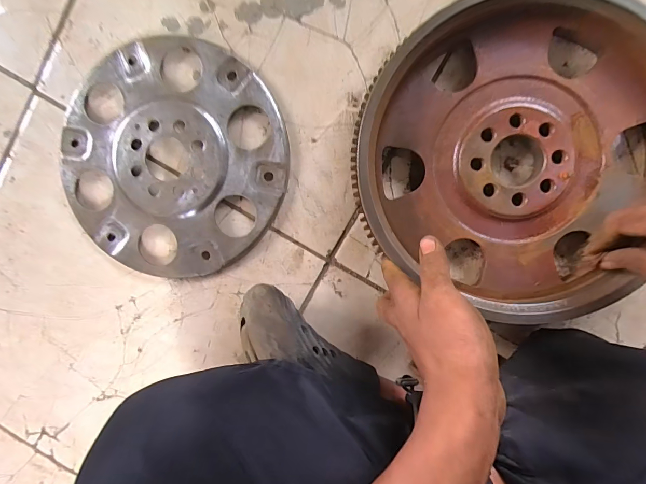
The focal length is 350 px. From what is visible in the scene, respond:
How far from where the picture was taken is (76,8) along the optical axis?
0.39 meters

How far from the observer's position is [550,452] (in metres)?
0.29

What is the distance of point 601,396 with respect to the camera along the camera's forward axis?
0.28m

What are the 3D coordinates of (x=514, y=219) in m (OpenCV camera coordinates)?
(0.195, -0.023, 0.352)

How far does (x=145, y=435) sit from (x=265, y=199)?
0.25 m

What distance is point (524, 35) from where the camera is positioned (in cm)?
32.5

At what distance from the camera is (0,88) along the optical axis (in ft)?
1.38

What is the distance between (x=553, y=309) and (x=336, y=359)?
0.22 metres

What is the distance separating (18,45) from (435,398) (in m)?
0.56

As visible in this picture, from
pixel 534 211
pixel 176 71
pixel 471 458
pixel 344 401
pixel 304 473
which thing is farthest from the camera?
pixel 176 71

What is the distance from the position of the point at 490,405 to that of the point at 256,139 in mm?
329

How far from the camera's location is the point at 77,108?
0.39m

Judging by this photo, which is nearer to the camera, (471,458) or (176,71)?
(471,458)

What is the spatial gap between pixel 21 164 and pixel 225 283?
0.28m

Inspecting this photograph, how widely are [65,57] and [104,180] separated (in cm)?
14.4

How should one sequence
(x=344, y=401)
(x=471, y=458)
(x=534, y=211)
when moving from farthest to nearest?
1. (x=534, y=211)
2. (x=344, y=401)
3. (x=471, y=458)

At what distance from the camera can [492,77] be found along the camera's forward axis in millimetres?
339

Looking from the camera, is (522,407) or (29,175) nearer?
(522,407)

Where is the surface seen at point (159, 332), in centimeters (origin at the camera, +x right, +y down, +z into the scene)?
(-19.8, 11.0, 41.7)

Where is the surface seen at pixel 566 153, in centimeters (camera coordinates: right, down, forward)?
(23.9, -8.7, 33.8)

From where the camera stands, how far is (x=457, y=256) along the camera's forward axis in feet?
1.25

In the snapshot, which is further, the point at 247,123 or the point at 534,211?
the point at 247,123

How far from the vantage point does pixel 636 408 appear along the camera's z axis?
269 mm
